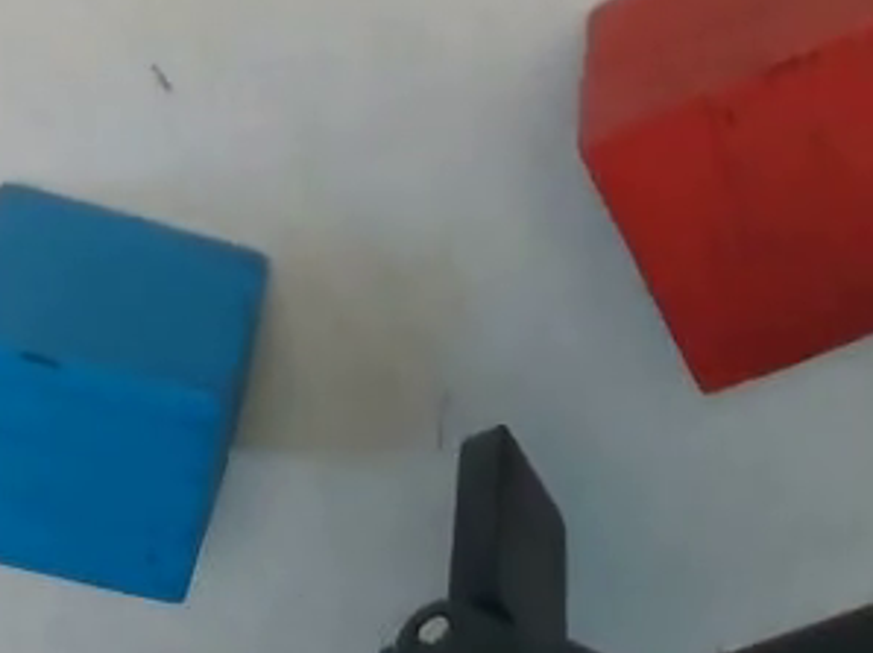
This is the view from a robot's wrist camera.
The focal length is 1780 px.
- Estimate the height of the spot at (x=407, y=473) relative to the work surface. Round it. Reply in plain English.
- It's 0cm up.
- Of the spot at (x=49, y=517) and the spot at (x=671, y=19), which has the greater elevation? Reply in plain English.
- It's the spot at (x=49, y=517).
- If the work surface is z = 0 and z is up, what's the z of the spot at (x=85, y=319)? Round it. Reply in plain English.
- It's 4cm up.
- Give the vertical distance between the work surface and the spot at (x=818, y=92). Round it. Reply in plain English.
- Its height is 5cm.
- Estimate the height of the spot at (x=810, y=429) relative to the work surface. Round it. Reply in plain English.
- Its height is 0cm.
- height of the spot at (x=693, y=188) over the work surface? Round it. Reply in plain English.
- Its height is 5cm.
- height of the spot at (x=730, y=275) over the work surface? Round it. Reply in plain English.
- Its height is 5cm.
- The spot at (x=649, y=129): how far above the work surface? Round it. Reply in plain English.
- It's 5cm up.
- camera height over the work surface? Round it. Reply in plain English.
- It's 29cm up.
